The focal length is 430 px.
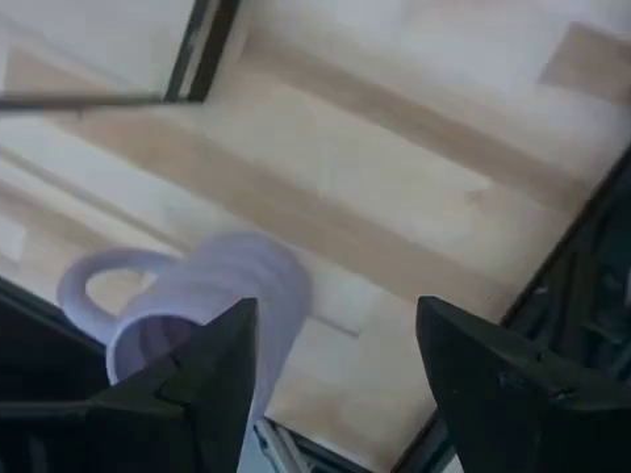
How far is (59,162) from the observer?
0.300m

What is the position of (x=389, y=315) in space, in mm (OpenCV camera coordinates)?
(50, 54, 294)

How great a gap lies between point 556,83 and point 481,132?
44 mm

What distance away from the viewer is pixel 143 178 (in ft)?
0.959

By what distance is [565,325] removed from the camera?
9.26 inches

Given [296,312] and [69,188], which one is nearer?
[296,312]

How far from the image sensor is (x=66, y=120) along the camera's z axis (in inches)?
11.36

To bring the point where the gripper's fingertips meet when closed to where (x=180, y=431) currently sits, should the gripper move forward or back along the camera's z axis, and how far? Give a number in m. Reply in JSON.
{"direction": "back", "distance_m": 0.051}

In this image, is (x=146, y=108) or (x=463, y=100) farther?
(x=146, y=108)

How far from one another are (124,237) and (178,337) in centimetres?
11.0

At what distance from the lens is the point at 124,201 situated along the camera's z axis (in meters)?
0.301

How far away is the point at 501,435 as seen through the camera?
0.071m

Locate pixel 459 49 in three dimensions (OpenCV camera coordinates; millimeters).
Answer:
(78, -102, 236)

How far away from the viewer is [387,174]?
26.4 centimetres

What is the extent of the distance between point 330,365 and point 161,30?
0.826 ft

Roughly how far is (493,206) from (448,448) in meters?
0.171

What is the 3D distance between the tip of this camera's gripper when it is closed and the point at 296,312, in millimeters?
164

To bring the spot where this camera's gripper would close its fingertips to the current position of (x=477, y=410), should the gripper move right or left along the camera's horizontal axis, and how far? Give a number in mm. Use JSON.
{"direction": "right", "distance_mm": 24}

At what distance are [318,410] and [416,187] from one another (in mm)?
187

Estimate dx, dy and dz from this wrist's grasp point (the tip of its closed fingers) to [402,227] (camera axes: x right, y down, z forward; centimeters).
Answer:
(4.9, -2.4, 16.3)

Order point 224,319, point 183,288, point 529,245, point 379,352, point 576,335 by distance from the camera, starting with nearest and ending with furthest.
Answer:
point 224,319 → point 183,288 → point 576,335 → point 529,245 → point 379,352

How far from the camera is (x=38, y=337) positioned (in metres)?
0.349

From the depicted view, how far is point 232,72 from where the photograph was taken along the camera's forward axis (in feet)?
0.851

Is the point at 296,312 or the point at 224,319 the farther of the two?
the point at 296,312

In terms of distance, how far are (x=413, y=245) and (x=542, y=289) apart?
3.11 inches

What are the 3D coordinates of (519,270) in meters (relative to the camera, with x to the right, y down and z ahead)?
(0.126, 0.021, 0.269)

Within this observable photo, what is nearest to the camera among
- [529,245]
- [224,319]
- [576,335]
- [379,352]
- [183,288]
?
[224,319]
